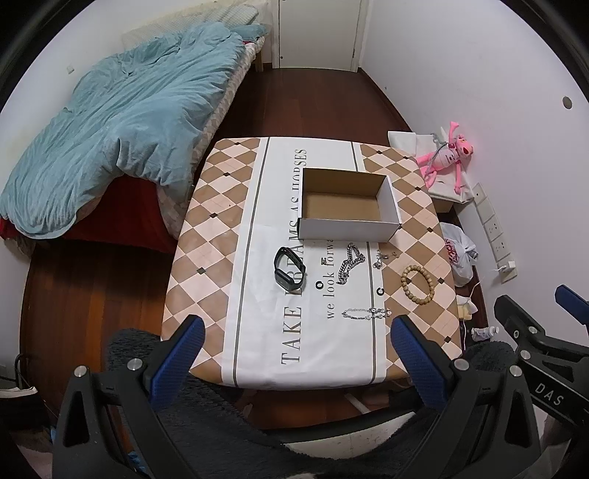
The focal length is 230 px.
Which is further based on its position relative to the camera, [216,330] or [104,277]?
[104,277]

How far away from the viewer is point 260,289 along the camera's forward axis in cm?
38.2

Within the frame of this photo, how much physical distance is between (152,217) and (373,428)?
726 millimetres

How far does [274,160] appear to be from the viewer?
1.712ft

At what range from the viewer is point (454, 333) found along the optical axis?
345mm

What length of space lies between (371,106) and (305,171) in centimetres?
160.0

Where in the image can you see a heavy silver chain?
(350, 264)

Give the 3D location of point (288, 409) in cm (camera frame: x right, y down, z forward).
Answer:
(-2.7, 54.3, 64.0)

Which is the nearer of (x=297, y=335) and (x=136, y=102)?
(x=297, y=335)

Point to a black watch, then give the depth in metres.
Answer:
[290, 271], 0.399 metres

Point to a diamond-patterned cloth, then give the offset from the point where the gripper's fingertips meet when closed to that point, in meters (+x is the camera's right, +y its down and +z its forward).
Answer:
(217, 221), offset (-0.159, -0.094, 0.310)

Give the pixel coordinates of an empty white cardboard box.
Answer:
(348, 205)

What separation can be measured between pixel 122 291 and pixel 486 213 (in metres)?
1.663

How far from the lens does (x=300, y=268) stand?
395 mm

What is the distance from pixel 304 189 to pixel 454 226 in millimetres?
778

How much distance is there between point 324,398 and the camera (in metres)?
0.660

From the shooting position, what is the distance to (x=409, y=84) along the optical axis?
108.9 cm

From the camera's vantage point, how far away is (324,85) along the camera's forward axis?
164.7cm

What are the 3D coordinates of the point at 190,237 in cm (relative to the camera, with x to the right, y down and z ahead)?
(-21.3, -2.8, 42.4)

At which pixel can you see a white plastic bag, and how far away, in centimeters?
[458, 254], 72.0 centimeters

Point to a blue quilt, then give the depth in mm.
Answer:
(122,122), 361 mm

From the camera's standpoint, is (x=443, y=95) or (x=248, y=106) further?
(x=248, y=106)

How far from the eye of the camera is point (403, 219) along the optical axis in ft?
1.500
